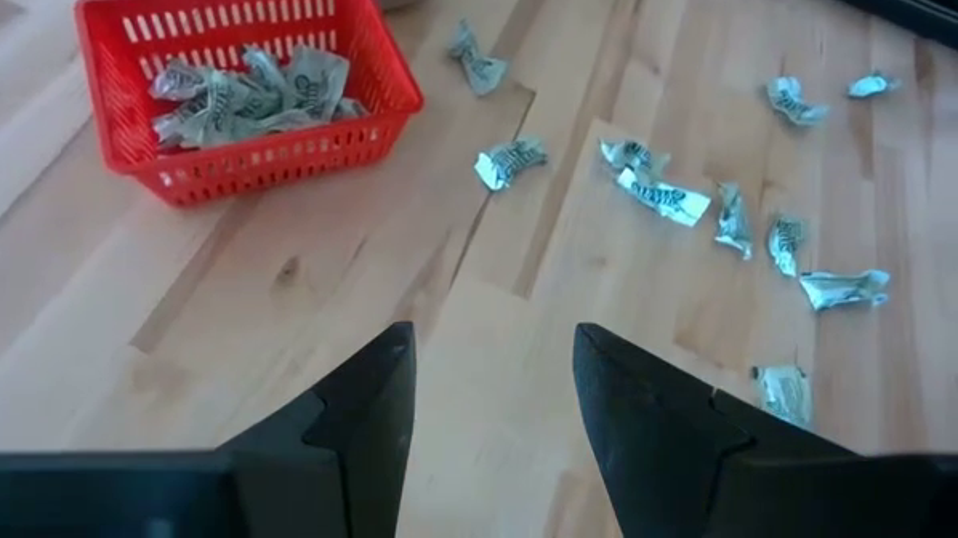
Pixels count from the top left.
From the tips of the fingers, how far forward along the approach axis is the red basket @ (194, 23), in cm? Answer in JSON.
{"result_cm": 22.2}
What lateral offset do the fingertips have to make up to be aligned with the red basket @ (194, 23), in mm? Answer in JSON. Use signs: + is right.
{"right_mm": -156}
